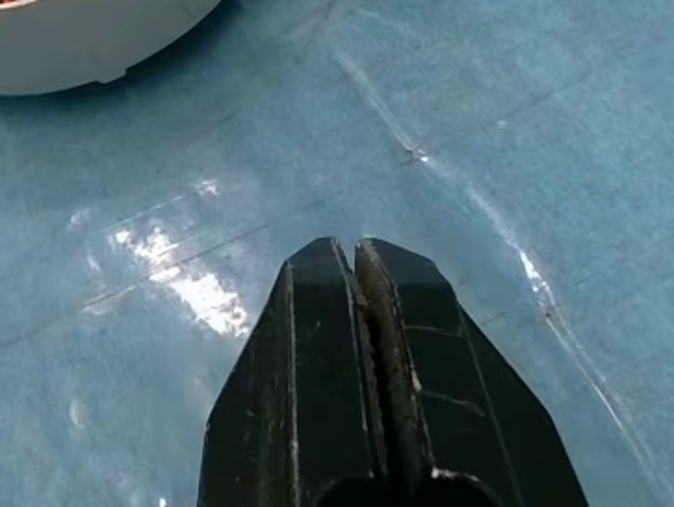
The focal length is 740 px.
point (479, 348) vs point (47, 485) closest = point (479, 348)
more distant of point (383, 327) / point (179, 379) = point (179, 379)
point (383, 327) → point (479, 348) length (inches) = 0.4
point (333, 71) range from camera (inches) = 6.2
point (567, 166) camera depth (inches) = 5.7
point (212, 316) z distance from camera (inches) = 5.3
